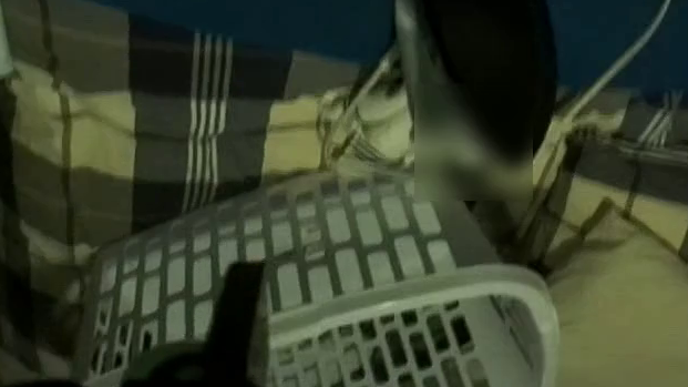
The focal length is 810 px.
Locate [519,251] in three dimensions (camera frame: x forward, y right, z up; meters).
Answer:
(1.159, 0.249, -0.082)

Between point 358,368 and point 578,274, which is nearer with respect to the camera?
point 578,274

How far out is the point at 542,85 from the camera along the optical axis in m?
0.61

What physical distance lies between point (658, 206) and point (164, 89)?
2.079 ft

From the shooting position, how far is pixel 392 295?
0.81 m

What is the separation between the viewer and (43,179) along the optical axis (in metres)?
0.94

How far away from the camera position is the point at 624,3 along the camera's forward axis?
81.2 cm

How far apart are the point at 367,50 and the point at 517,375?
521mm

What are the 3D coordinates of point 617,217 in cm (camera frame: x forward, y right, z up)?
(103.0, 34.6, -3.1)

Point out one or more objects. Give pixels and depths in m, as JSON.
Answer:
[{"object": "iron", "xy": [476, 42], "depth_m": 0.611}]

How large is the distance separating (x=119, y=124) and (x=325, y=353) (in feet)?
1.73

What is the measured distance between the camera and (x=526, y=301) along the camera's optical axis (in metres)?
0.85

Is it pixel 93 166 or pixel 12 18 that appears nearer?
pixel 12 18

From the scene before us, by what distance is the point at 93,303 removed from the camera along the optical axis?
0.96 metres

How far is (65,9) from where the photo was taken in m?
0.73

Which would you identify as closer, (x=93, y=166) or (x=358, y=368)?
(x=93, y=166)

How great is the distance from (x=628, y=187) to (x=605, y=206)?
0.121 feet

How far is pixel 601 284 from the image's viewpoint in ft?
3.34
